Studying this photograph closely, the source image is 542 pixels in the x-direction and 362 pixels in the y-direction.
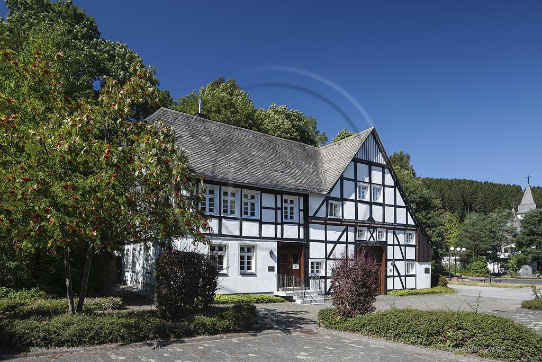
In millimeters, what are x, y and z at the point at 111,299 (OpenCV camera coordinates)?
(-6364, 4723, 16984)

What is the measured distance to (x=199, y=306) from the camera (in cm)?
1316

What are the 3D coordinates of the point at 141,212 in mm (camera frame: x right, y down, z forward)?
(-3618, 888, 11867)

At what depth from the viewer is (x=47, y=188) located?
1036cm

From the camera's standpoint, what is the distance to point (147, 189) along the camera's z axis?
12008 millimetres

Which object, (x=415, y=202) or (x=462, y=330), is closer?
(x=462, y=330)

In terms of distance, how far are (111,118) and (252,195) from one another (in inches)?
453

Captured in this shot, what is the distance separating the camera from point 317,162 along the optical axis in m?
29.5

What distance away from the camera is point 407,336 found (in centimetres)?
1138

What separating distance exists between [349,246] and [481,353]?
16.9m

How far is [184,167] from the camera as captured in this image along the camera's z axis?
12172 mm

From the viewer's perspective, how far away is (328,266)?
25328 millimetres

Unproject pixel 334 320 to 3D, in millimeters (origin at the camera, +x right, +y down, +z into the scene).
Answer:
(2033, 4474, 13641)

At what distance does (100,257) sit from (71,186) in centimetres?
989

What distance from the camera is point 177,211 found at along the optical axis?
11641mm

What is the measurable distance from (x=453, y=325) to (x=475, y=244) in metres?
54.9

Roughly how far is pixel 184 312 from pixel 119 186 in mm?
4360

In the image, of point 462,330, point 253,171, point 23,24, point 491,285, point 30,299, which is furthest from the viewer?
point 491,285

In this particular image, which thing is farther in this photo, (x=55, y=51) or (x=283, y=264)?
(x=283, y=264)

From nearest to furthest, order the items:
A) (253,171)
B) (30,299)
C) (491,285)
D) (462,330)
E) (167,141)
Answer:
(462,330) < (167,141) < (30,299) < (253,171) < (491,285)

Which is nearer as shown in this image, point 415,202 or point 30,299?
point 30,299

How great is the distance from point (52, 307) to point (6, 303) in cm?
169

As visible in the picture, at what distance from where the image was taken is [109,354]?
9.96 meters
